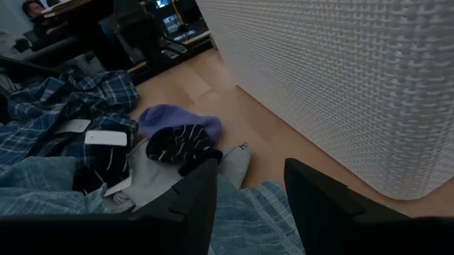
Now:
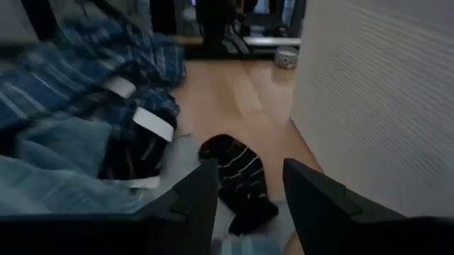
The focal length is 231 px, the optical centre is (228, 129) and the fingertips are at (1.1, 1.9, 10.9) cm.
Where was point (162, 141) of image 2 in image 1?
[119, 147]
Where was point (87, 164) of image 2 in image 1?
[53, 188]
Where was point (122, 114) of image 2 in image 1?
[82, 145]
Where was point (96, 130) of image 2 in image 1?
[55, 162]
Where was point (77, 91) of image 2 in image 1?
[33, 142]
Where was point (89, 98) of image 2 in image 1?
[50, 144]
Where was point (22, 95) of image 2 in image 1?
out of view
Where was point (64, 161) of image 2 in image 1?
[29, 190]
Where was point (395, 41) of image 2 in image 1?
out of view
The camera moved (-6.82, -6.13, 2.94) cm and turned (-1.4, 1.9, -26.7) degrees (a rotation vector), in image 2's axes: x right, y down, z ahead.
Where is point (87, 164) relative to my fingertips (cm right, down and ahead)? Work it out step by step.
In image 1: (53, 188)
Lens distortion: small
Corrected for the turn = (53, 188) rotated by (1.4, -1.9, 26.7) degrees = (34, 95)
Shift in y = 95 − 164 = -69 px
Pixels from centre = 95 − 129 = -34 px
Depth = (focal length × move down − pixels from centre × move ahead) ÷ shift = (231 × (-6.13) − (-34) × 2.94) ÷ (-69) = (-1416.03 − (-99.96)) ÷ (-69) = -1316.07 ÷ (-69) = 19.1 cm
Right of the camera = (x − centre x) × depth ÷ focal length = (87 − 228) × 19.1 ÷ 231 = -11.7 cm
Down from the camera = (y − centre y) × depth ÷ focal length = (164 − 129) × 19.1 ÷ 231 = 2.9 cm
Offset = (right, down, depth) − fingertips = (-11.7, 2.9, 19.1) − (1.1, 1.9, 10.9) = (-12.8, 1.0, 8.2) cm
Between the fingers? no
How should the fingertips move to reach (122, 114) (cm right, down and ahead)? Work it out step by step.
In image 1: (82, 145)
Lens distortion: small
Corrected for the turn = (82, 145) rotated by (1.4, -1.9, 26.7) degrees = (81, 69)
Shift in y = 69 − 114 = -45 px
Pixels from centre = 69 − 129 = -60 px
Depth = (focal length × move down − pixels from centre × move ahead) ÷ shift = (231 × (-6.13) − (-60) × 2.94) ÷ (-45) = (-1416.03 − (-176.4)) ÷ (-45) = -1239.63 ÷ (-45) = 27.5 cm
Right of the camera = (x − centre x) × depth ÷ focal length = (122 − 228) × 27.5 ÷ 231 = -12.6 cm
Down from the camera = (y − centre y) × depth ÷ focal length = (114 − 129) × 27.5 ÷ 231 = -1.8 cm
Offset = (right, down, depth) − fingertips = (-12.6, -1.8, 27.5) − (1.1, 1.9, 10.9) = (-13.7, -3.7, 16.6) cm
Between the fingers? no
